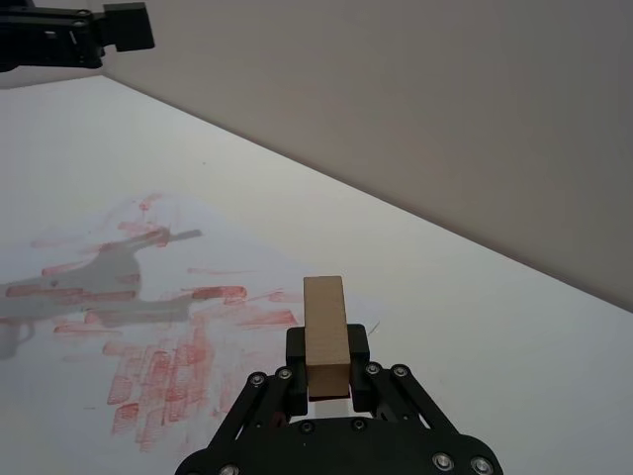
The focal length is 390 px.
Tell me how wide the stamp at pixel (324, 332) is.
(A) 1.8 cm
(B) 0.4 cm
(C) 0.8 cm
(A)
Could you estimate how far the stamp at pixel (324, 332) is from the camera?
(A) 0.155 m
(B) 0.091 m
(A)
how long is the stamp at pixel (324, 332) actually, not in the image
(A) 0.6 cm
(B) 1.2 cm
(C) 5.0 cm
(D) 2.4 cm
(C)
